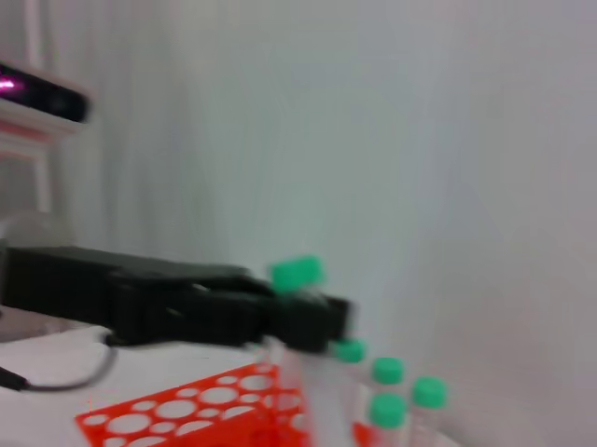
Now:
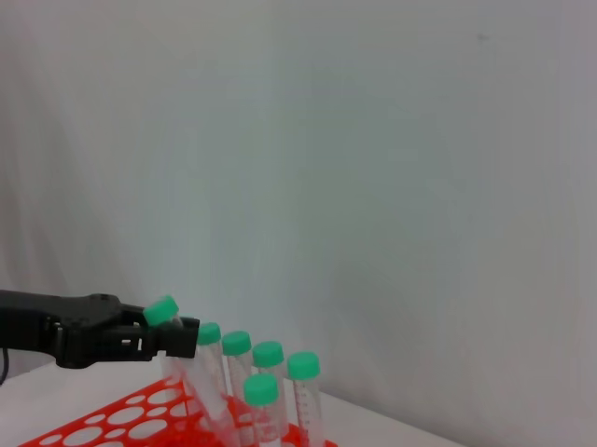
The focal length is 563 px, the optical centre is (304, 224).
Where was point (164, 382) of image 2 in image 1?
[258, 366]
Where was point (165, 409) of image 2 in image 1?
[259, 395]
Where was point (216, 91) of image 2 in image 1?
[362, 79]
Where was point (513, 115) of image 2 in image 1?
out of view
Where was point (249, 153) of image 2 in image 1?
[385, 149]
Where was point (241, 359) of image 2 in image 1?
[349, 369]
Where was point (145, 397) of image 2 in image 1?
[238, 377]
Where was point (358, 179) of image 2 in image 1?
[510, 201]
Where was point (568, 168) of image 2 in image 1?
out of view
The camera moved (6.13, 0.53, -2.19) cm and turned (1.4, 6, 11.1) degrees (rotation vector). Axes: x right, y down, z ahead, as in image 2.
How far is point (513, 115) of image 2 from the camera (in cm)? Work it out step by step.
Same point in image 1: out of view, so can't triangulate
Depth by eye ≈ 37.7 cm
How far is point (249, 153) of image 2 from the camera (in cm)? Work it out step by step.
Same point in image 1: (385, 149)
Lens distortion: small
Without the rotation = (385, 149) rotated by (-1.4, -6, -11.1) degrees = (311, 155)
Disparity in x = 311 - 249 = 62 px
Pixels from centre = 311 - 304 = 7 px
Depth = (focal length * move right - pixels from centre * move ahead) / disparity = (563 * 6.13 - 7 * (-2.19)) / 62 = (3451.19 - (-15.33)) / 62 = 3466.52 / 62 = 55.9 cm
